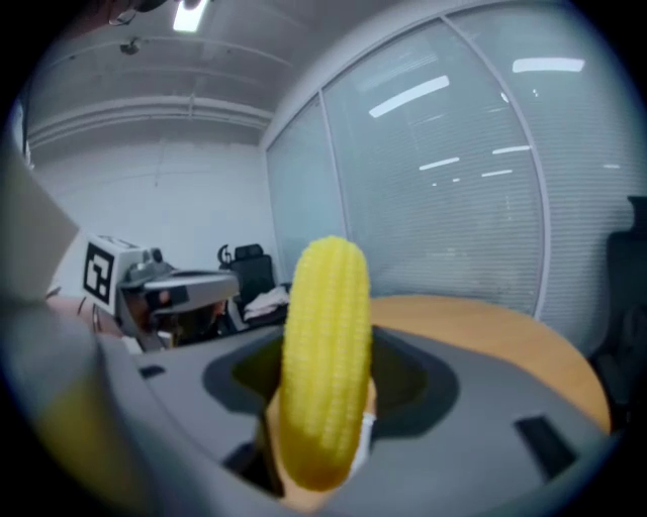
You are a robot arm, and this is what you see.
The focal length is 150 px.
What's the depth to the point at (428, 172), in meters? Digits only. 0.603
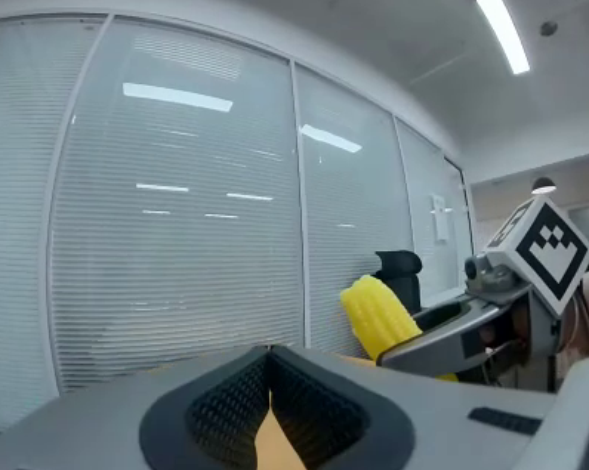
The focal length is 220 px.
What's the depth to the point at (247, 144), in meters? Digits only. 1.001
